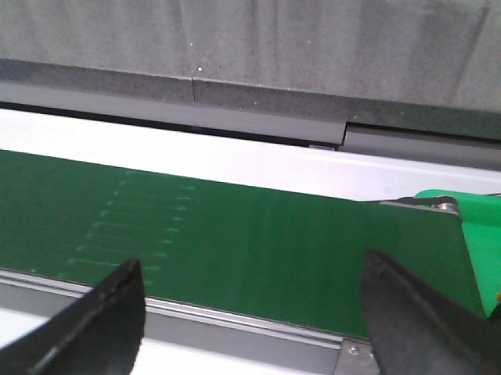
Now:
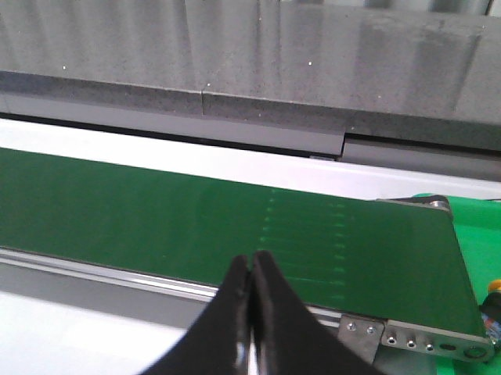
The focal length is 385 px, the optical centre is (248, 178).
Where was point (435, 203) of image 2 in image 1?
[444, 206]
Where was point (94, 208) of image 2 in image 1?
[75, 217]
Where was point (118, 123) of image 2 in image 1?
[104, 111]
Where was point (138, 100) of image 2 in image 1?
[124, 87]
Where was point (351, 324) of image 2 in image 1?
[354, 348]
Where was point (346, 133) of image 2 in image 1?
[348, 122]
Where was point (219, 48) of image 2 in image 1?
[211, 25]
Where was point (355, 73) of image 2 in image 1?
[357, 54]
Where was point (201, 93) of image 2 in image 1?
[191, 79]
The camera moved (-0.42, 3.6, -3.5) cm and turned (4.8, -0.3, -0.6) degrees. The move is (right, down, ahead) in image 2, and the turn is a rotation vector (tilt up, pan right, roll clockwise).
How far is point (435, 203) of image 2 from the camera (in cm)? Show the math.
Same point in image 1: (444, 206)
Lens distortion: small
Without the rotation = (444, 206) rotated by (-4.8, 0.3, 0.6) degrees = (448, 241)
Parallax in y = 241 − 203 = 38 px
Pixels from centre = 241 − 178 = 63 px
Depth = (focal length × move down − pixels from centre × move ahead) ÷ parallax = (385 × 3.6 − 63 × (-3.5)) ÷ 38 = (1386 − (-220.5)) ÷ 38 = 1606.5 ÷ 38 = 42.3 cm
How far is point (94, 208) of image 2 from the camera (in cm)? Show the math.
Same point in image 1: (75, 217)
Lens distortion: small
Without the rotation = (75, 217) rotated by (-4.8, 0.3, 0.6) degrees = (75, 248)
Parallax in y = 248 − 208 = 40 px
Pixels from centre = 248 − 178 = 70 px
Depth = (focal length × move down − pixels from centre × move ahead) ÷ parallax = (385 × 3.6 − 70 × (-3.5)) ÷ 40 = (1386 − (-245)) ÷ 40 = 1631 ÷ 40 = 40.8 cm
